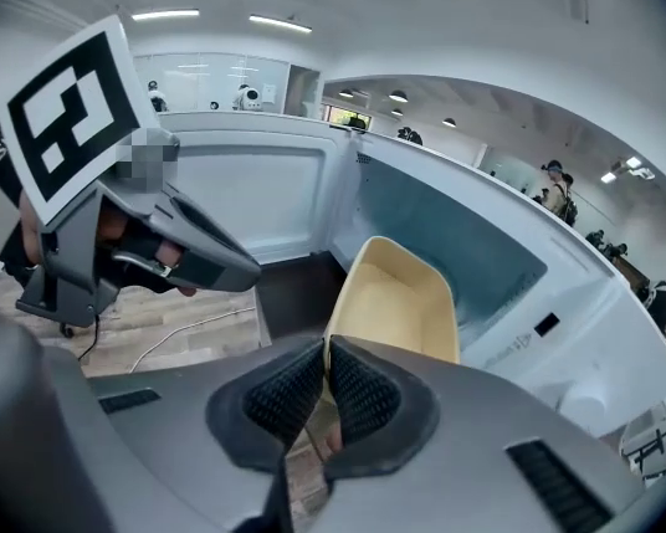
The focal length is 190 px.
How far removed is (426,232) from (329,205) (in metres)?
0.27

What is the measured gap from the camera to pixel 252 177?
23.0 cm

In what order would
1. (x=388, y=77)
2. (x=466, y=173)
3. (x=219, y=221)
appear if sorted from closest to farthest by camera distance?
(x=466, y=173), (x=219, y=221), (x=388, y=77)

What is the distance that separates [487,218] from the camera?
0.14m

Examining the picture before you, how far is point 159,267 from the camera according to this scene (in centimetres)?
8.7

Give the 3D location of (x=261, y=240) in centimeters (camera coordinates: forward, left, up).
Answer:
(31.2, 12.5, 4.4)

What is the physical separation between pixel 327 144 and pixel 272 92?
5215mm

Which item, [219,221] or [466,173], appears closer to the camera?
[466,173]

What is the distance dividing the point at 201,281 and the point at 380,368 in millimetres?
115

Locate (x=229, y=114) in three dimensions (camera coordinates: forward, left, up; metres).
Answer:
(0.155, 0.119, 0.170)

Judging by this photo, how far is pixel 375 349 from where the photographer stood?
0.10m

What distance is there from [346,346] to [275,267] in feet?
0.92

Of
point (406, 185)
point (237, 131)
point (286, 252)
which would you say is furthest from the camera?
point (406, 185)

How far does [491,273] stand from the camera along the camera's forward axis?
326 mm

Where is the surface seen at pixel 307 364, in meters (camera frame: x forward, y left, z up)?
(0.095, 0.013, -0.053)

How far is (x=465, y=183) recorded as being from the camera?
0.14 m

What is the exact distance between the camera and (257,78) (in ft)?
9.40

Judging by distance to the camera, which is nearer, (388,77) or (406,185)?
(406,185)

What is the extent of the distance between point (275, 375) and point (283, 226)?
278 millimetres

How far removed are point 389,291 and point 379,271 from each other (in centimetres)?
2.4

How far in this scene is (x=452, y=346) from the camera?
15.1cm

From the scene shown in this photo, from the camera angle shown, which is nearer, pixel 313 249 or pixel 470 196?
pixel 470 196

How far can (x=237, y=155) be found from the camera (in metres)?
0.20
